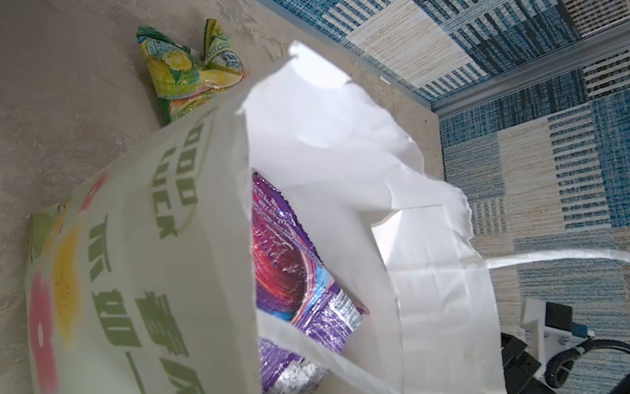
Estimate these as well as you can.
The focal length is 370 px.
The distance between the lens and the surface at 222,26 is 455 mm.
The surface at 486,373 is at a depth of 243 mm.
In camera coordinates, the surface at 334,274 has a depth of 239 mm.
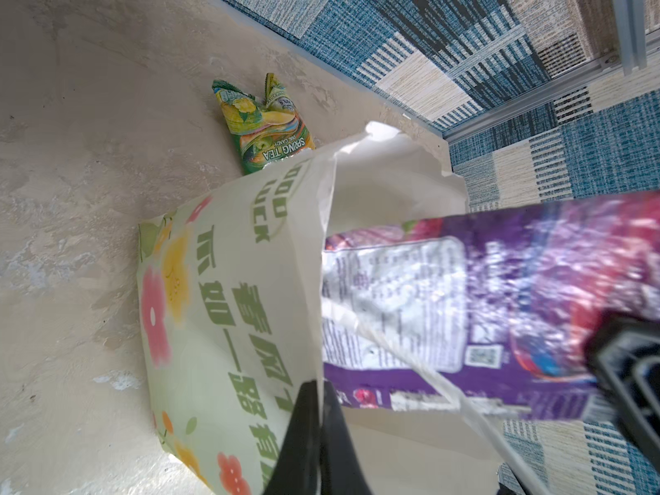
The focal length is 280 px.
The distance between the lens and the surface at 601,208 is 105 mm.
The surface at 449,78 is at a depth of 641 mm.
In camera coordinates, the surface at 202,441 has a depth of 161 mm.
